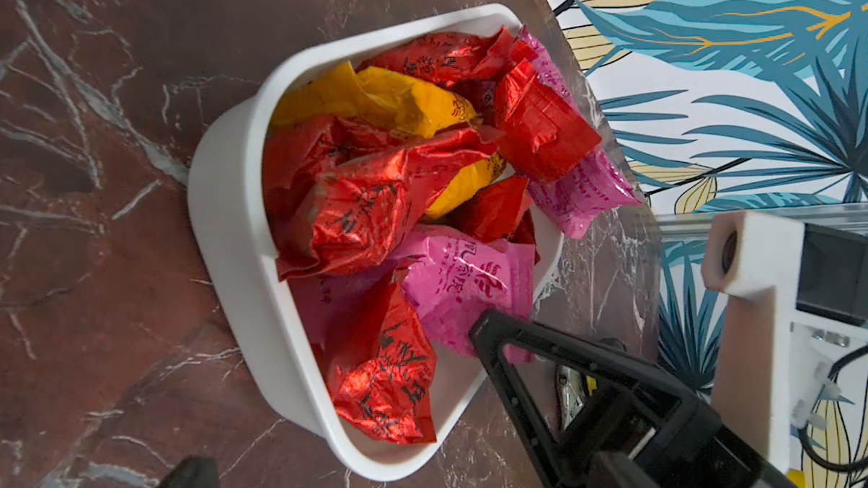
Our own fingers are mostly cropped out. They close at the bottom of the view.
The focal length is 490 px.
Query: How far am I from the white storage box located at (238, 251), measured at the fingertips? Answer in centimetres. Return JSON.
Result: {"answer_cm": 9.1}
